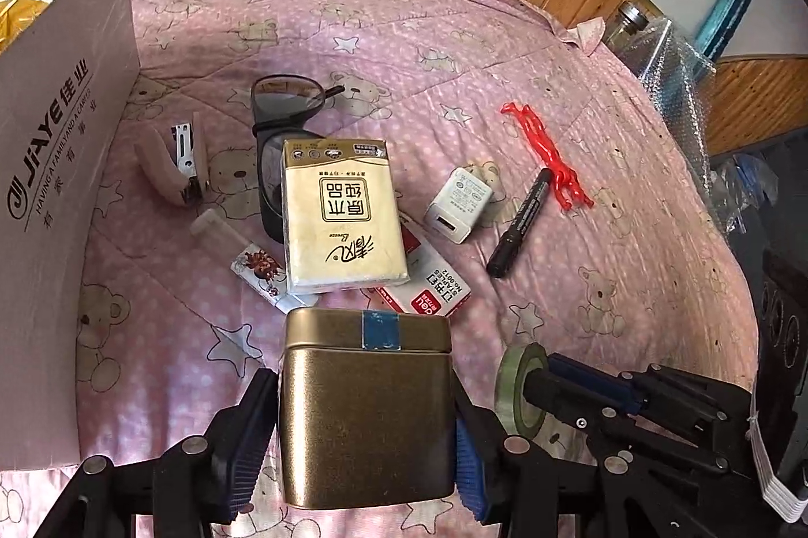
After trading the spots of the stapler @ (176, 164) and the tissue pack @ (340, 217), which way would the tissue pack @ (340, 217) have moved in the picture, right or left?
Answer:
left
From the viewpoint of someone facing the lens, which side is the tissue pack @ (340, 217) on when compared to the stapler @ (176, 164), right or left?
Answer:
left
